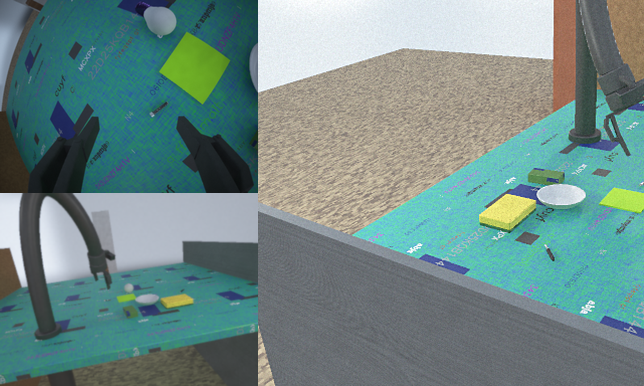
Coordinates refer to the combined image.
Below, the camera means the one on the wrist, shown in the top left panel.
Operator: the depth at the bolt at 158,109, in centimetres? Answer in JSON.
Robot: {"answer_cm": 20.2}
Operator: Which is the more faraway one, point 104,43 or point 157,131? Answer in JSON.
Robot: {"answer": "point 104,43"}
Operator: Estimate the distance that separates the tile at 195,67 and the bulb at 157,18. Give it in centimetres. Answer in JSON.
Robot: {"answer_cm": 9.7}
Operator: From the camera's point of view, is the bulb at 157,18 or point 41,122 farther away? Answer in JSON.
Robot: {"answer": "point 41,122"}
Operator: Tell me the distance from the viewpoint to point 14,158. Give it in centimetres. Answer in JSON.
Robot: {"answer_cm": 44.9}
